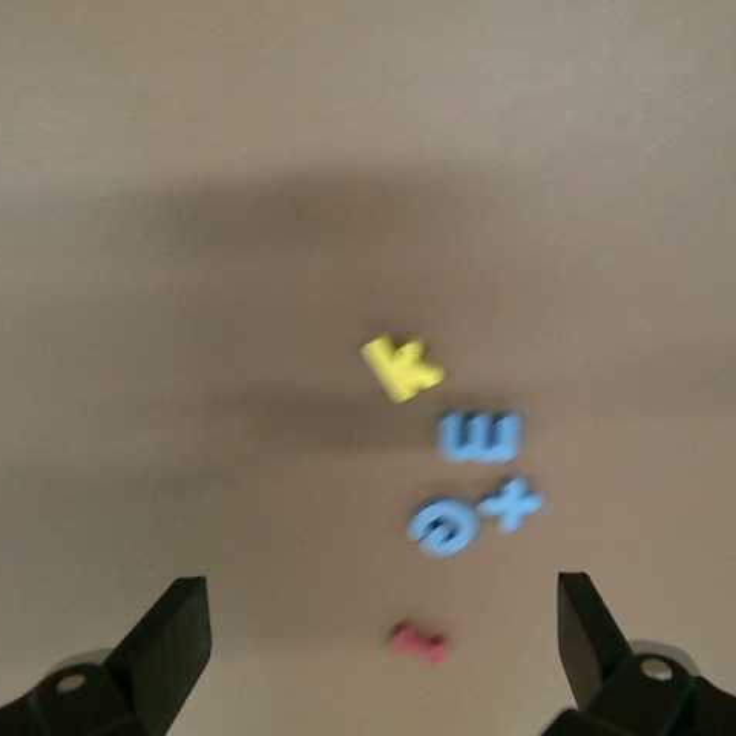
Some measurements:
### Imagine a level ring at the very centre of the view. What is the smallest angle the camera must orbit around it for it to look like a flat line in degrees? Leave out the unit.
68

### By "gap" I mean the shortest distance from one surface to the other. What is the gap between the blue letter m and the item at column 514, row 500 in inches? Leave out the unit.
0.5

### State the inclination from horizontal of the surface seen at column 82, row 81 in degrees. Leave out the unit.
0

